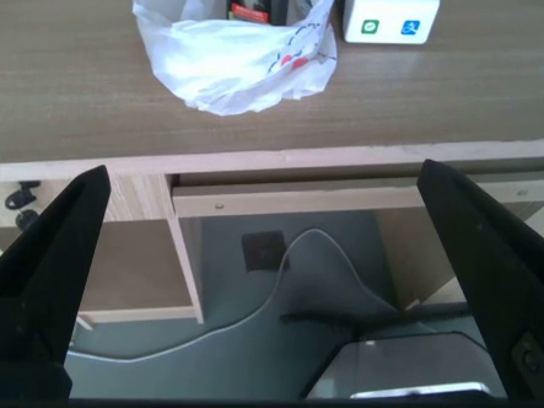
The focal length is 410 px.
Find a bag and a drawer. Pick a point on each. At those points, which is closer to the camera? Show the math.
Bag: at (237, 65), depth ~ 37.0 cm
Drawer: at (324, 193), depth ~ 49.2 cm
Compare the depths: 37.0 < 49.2
Answer: bag
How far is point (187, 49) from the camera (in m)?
0.362
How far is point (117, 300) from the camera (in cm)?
91.2
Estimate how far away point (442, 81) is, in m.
0.444
